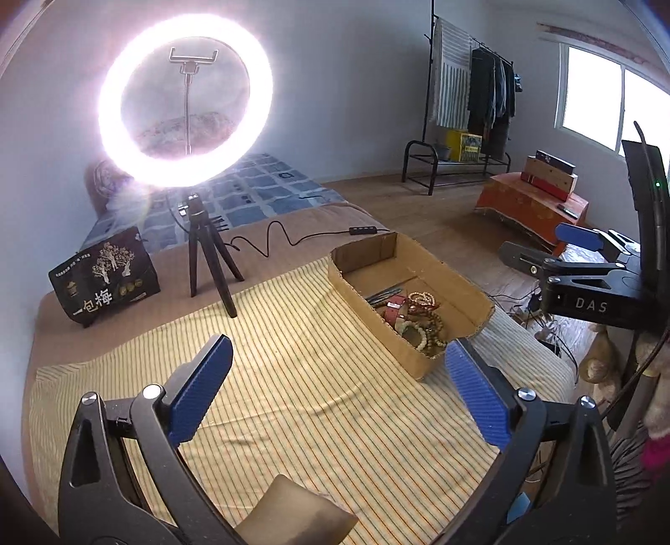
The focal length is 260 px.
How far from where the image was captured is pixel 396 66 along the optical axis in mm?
1626

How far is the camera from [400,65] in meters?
1.628

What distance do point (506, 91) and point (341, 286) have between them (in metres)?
2.485

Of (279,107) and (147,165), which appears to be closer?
(147,165)

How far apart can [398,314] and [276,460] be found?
0.246m

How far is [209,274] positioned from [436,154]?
5.654 ft

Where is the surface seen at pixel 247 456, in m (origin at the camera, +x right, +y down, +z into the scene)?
(-0.100, 0.217, 0.220)

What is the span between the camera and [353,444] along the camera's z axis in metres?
0.243

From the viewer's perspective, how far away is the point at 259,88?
0.289 metres

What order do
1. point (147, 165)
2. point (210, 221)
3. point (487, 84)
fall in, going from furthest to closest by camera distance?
point (487, 84)
point (210, 221)
point (147, 165)

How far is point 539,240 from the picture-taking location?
48.70 inches

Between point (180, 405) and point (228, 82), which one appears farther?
point (228, 82)

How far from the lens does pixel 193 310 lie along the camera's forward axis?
1.332ft

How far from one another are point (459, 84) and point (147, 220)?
7.382 feet

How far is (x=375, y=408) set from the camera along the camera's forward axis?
282mm

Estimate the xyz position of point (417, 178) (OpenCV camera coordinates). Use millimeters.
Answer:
(714, -756, 2099)

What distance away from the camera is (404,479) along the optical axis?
0.666 ft

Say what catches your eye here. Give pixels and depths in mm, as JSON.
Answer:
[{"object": "box", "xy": [391, 339], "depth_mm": 327}, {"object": "jewelry", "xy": [415, 319], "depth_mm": 400}]
